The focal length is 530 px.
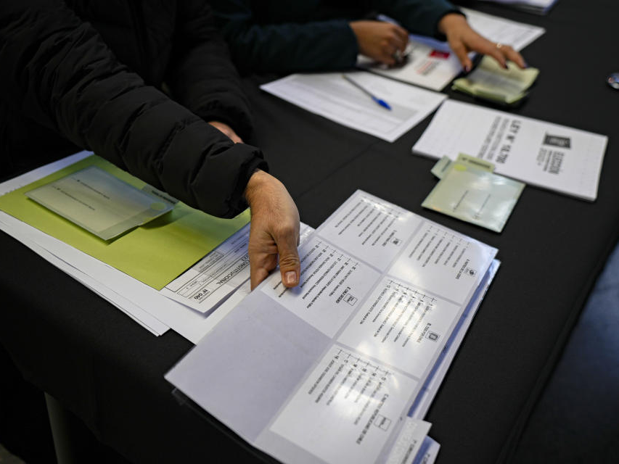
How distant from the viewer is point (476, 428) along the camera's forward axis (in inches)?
21.1

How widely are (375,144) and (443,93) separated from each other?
298 millimetres

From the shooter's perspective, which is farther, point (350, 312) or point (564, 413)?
point (564, 413)

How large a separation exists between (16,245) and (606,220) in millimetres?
862

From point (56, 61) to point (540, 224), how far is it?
0.73 m

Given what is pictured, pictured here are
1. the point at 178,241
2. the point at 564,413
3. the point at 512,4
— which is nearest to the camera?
the point at 178,241

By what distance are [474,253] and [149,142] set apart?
46cm

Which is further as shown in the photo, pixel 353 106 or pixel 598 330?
pixel 598 330

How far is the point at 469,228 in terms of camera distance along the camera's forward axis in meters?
0.79

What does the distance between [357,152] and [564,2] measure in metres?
1.20

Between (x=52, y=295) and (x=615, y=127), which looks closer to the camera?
(x=52, y=295)

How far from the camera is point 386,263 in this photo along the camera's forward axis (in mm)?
687

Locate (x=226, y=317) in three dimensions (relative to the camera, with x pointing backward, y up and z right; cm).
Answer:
(-56, -9, -9)

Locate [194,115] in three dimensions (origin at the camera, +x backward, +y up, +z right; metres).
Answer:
(-0.71, 0.16, -0.15)

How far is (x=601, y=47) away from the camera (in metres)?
1.42

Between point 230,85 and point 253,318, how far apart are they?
1.73ft

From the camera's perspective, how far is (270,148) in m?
0.94

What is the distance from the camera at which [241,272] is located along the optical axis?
658mm

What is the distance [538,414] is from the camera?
1.38 m

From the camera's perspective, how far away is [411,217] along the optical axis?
2.56 feet

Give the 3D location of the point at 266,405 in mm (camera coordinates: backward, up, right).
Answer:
(-504, -165, -41)

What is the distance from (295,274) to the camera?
614mm

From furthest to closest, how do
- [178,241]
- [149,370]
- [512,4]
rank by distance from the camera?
[512,4], [178,241], [149,370]
